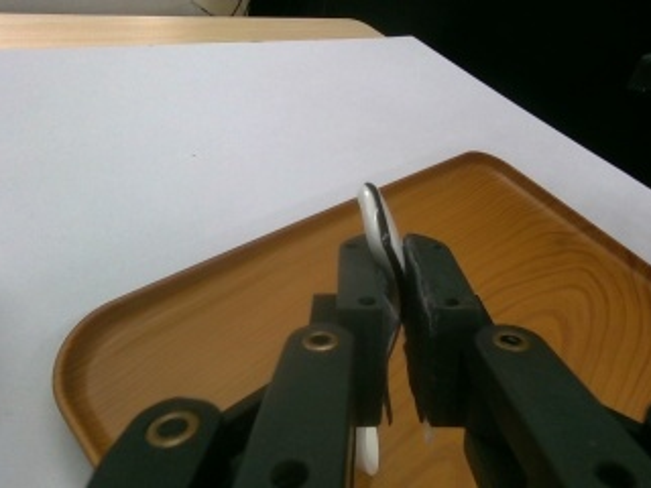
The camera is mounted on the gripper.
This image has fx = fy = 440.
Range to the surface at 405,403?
20.3 centimetres
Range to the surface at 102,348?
18.2 centimetres
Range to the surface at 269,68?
41.7 centimetres
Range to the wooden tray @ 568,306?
29.0 centimetres
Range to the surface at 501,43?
98.5 centimetres
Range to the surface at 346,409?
5.6 centimetres
